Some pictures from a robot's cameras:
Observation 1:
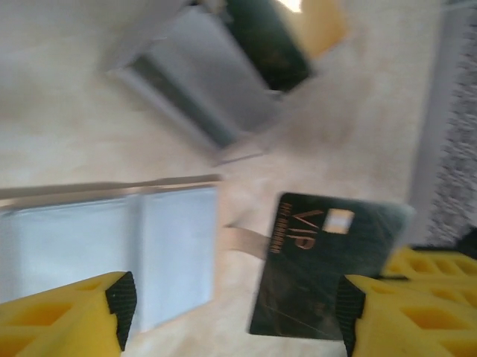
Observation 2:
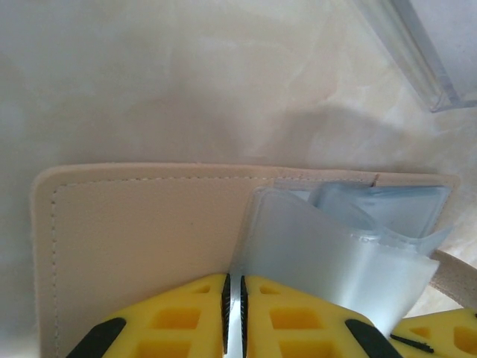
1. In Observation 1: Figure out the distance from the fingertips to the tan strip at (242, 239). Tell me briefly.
17.0 centimetres.
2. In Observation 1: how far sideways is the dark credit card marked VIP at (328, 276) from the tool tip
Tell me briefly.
4.1 centimetres to the right, approximately.
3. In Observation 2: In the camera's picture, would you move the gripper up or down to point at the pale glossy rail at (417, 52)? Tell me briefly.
Up, as the camera sees it.
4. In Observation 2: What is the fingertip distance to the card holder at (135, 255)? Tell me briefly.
Estimated at 3.5 centimetres.
